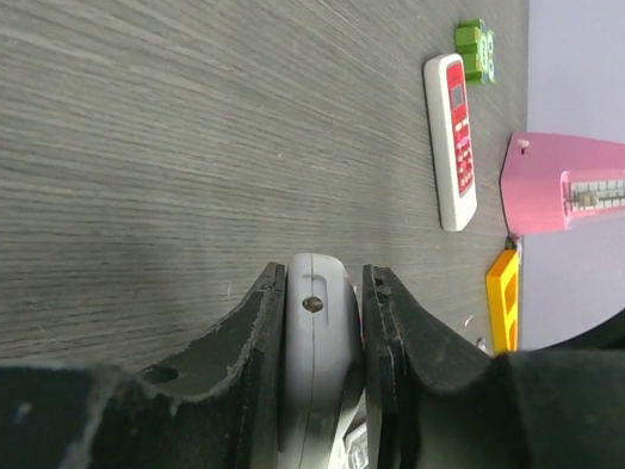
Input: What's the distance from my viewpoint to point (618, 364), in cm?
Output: about 3.4 cm
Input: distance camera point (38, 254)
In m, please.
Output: about 0.136 m
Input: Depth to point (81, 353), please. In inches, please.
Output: about 5.8 in
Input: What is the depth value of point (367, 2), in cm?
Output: about 28.9 cm
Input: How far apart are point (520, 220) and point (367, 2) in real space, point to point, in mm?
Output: about 395 mm
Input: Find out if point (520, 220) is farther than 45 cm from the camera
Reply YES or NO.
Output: YES
